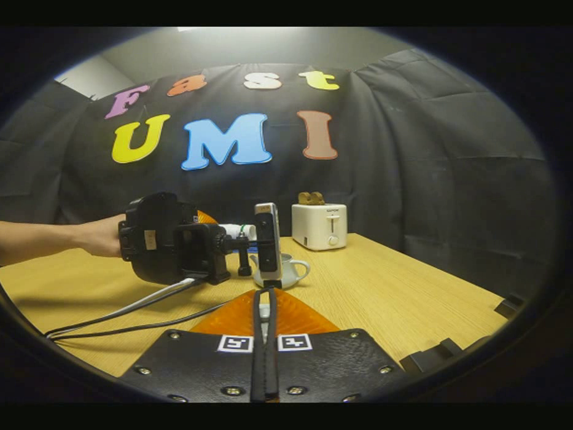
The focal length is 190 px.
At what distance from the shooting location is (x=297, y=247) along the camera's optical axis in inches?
24.33

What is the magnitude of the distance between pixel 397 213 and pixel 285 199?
511 millimetres

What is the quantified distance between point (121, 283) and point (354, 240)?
0.78m

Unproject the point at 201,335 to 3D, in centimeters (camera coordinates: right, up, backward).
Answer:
(-3.5, -6.1, -5.8)

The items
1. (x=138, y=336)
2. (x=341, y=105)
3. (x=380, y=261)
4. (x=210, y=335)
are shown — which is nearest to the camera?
(x=210, y=335)

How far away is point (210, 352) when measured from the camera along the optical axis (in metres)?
0.05

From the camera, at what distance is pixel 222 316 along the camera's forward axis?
88 millimetres

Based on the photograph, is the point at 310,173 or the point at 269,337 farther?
the point at 310,173

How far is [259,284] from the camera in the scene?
33.0 centimetres

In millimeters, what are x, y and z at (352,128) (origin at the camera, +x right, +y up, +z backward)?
(362, 497, -789)

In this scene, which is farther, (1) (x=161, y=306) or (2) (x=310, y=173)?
(2) (x=310, y=173)

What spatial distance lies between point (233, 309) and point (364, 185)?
0.84 m

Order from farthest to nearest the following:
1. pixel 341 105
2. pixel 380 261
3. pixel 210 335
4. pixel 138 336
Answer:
pixel 341 105 → pixel 380 261 → pixel 138 336 → pixel 210 335

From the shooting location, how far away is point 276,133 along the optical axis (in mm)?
723

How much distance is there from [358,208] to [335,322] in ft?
2.29

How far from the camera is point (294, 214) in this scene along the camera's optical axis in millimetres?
710

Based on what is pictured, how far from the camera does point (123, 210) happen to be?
0.61m

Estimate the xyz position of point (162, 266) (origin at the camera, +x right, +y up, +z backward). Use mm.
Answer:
(-130, -62, -157)

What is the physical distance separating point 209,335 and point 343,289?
0.30m

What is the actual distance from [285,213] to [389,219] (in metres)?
0.47

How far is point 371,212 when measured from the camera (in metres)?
0.78

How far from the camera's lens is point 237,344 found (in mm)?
57

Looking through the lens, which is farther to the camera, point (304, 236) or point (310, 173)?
point (310, 173)
